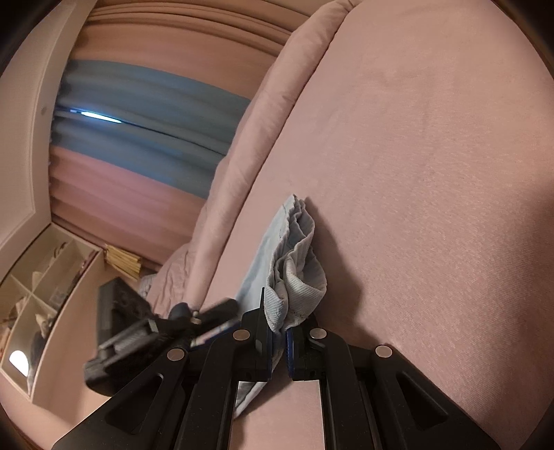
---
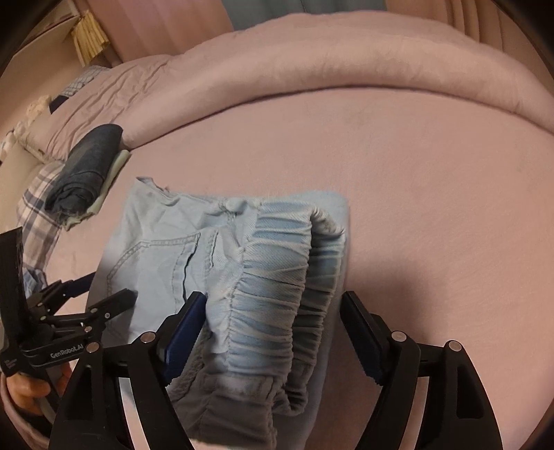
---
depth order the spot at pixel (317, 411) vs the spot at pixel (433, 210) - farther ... The spot at pixel (433, 210)
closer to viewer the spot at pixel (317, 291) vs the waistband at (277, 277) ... The waistband at (277, 277)
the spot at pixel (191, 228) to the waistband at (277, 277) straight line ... 11.0 centimeters
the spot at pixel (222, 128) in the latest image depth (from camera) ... 27.9 centimeters
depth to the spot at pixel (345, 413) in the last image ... 8.3 centimeters
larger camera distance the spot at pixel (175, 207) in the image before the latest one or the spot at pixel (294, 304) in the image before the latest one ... The spot at pixel (175, 207) in the image before the latest one
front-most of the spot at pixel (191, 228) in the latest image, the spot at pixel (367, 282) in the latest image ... The spot at pixel (367, 282) in the latest image
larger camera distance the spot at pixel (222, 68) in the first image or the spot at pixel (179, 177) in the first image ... The spot at pixel (179, 177) in the first image
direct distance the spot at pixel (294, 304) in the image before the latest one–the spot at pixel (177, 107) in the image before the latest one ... 135.3 centimeters
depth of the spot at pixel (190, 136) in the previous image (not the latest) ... 112.6 centimeters
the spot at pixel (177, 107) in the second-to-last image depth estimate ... 101.8 centimeters
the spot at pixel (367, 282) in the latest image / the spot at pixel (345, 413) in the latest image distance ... 8.0 centimeters
